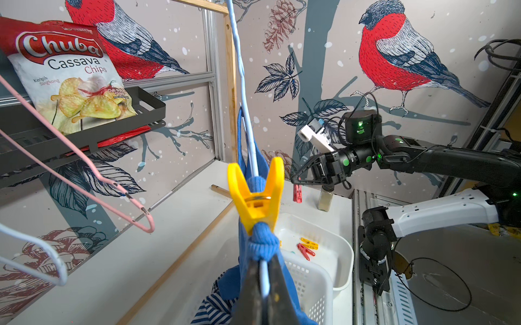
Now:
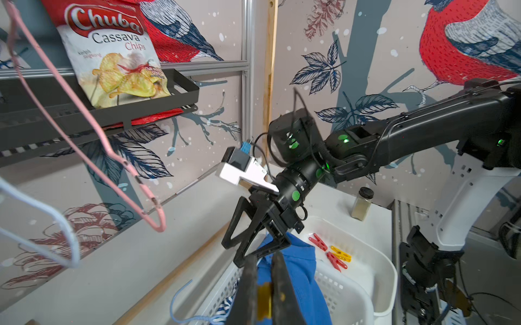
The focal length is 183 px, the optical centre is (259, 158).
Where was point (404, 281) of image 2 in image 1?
[362, 258]
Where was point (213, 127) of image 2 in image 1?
[184, 137]
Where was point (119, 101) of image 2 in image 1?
[83, 125]
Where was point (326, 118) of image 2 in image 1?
[290, 122]
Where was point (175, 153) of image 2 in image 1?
[146, 168]
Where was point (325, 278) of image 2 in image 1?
[294, 266]
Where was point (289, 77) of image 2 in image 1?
[254, 86]
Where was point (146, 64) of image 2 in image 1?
[109, 86]
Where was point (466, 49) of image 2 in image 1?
[393, 61]
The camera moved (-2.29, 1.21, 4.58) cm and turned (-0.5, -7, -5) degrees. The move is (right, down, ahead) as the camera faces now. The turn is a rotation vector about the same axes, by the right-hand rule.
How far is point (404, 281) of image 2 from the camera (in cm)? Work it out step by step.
Match in image 1: (362, 258)
Lens distortion: small, but non-square pixels can throw off triangulation
Estimated depth ≈ 46.2 cm
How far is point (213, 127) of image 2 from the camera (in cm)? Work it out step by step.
Match in image 1: (184, 137)
Lens distortion: small
Corrected for the turn = (184, 137) rotated by (0.5, 7, 5) degrees = (211, 131)
Shift in y = 131 − 127 = 4 px, too small to triangulate
Estimated depth ≈ 85.7 cm
